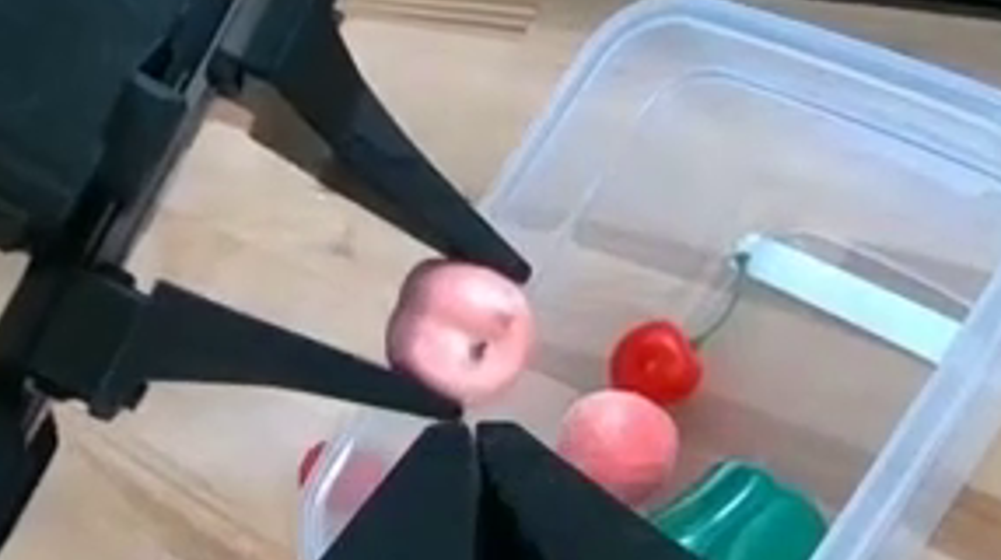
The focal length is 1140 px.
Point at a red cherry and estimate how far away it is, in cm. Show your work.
Location: (652, 358)
Edge pixels: (610, 364), (701, 364)
Size in the image = 701 - 610 = 91 px
Physical size ~ 2.5 cm
Depth = focal length * physical size / size in the image = 1140 * 2.5 / 91 = 31.3 cm
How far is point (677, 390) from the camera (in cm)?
31.7
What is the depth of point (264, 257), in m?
0.46
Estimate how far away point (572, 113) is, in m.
0.28
